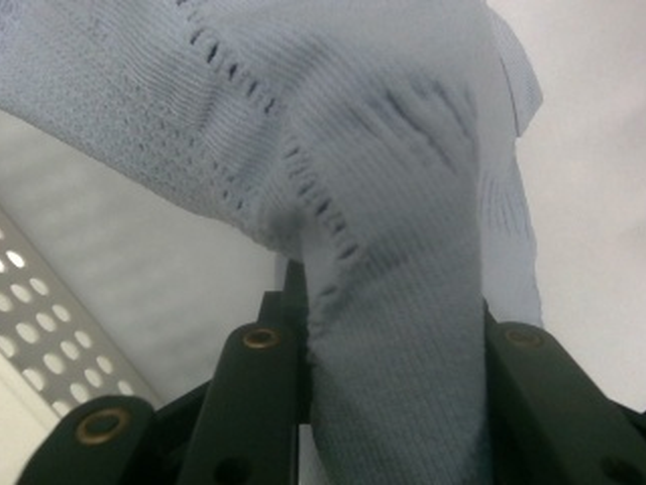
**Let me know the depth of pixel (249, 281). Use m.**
0.229 m

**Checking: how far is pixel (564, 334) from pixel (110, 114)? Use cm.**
26.9 cm

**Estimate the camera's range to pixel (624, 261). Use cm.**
26.3 cm

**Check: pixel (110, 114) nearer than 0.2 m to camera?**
Yes

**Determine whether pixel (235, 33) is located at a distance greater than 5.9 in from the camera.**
No

